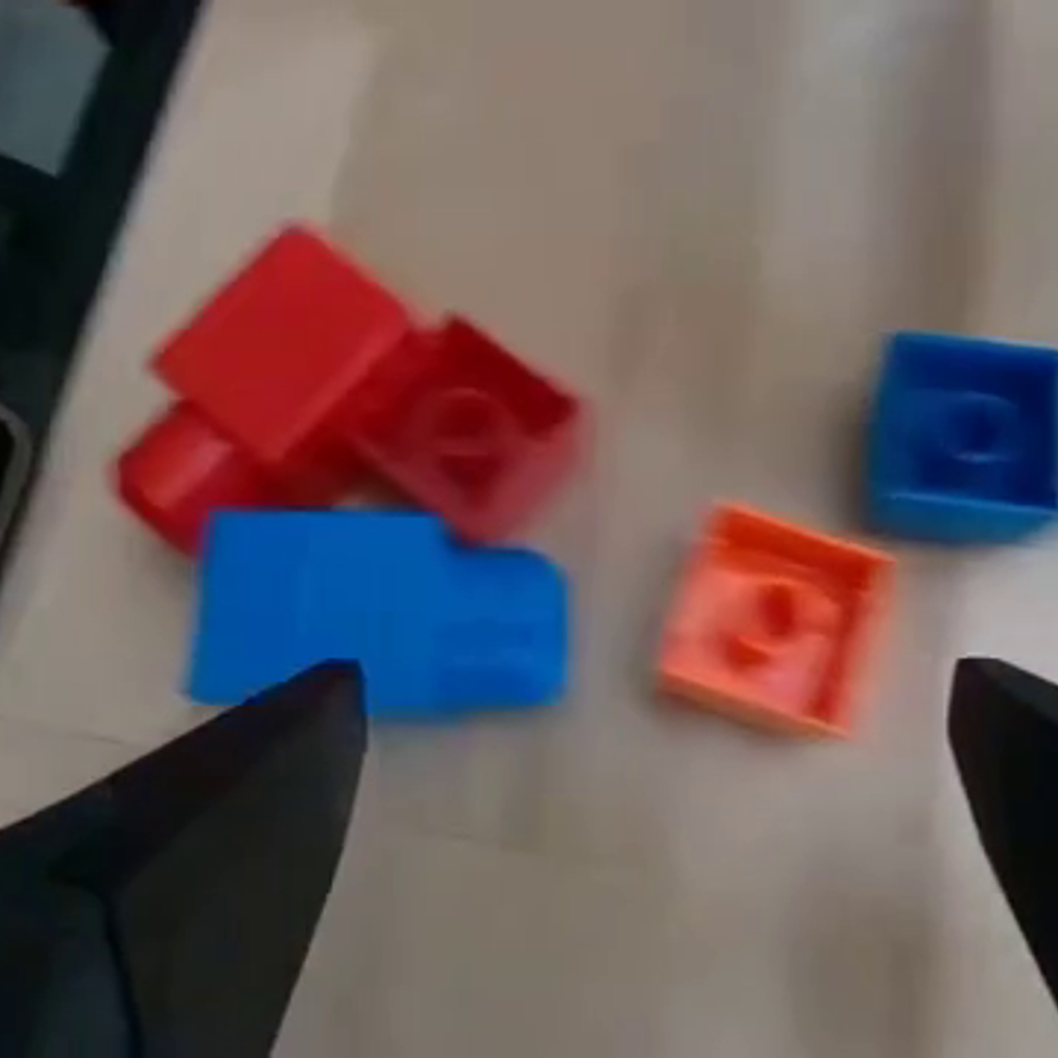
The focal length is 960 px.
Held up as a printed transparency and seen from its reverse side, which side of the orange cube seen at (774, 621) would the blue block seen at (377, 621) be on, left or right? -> right
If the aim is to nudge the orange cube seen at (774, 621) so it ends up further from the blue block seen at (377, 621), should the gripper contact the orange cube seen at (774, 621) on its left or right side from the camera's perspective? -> left
